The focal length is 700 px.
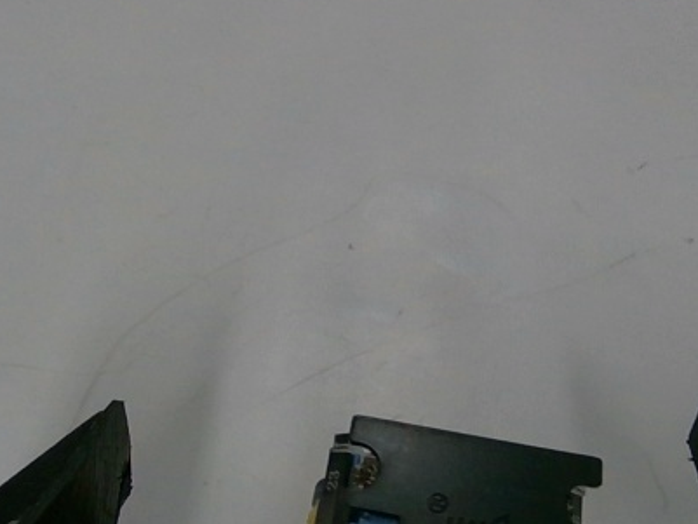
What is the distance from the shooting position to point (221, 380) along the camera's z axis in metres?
0.18

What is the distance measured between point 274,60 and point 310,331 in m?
0.10

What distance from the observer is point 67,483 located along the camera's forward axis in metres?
0.08

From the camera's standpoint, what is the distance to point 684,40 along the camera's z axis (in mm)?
253

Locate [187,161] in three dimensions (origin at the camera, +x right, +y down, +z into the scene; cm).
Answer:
(-5.0, -3.1, 21.6)

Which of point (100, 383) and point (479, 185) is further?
point (479, 185)

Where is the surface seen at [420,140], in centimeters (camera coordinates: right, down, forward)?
(2.3, -3.9, 22.4)

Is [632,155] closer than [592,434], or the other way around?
[592,434]

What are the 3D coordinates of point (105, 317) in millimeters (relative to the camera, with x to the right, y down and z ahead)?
(-66, 15, 188)

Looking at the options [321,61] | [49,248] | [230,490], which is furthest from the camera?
[321,61]

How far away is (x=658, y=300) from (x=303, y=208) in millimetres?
106

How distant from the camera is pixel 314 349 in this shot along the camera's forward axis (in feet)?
0.61

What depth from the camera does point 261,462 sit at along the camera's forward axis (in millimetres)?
171

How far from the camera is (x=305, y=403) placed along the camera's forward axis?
0.18 meters

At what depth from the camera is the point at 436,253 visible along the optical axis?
0.666 ft

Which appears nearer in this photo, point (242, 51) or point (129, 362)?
point (129, 362)

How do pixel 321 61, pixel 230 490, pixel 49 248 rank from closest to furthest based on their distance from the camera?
pixel 230 490
pixel 49 248
pixel 321 61

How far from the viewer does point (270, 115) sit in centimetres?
22.7

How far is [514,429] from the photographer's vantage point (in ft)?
0.58

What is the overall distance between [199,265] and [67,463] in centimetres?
11.7

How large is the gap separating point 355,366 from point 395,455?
84mm

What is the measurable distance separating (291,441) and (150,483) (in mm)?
36

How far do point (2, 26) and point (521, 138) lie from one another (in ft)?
0.60
